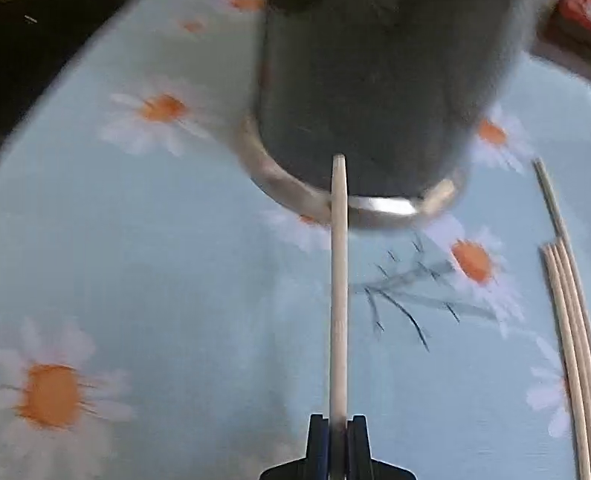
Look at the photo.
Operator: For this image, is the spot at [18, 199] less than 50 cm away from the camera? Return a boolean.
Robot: True
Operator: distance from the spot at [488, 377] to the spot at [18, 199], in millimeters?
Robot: 232 mm
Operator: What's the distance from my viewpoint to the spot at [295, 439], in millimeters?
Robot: 151 mm
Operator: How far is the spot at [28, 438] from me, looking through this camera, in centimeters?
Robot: 14 cm
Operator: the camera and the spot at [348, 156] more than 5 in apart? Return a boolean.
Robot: True
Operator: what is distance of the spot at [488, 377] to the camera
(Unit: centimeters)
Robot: 17 cm
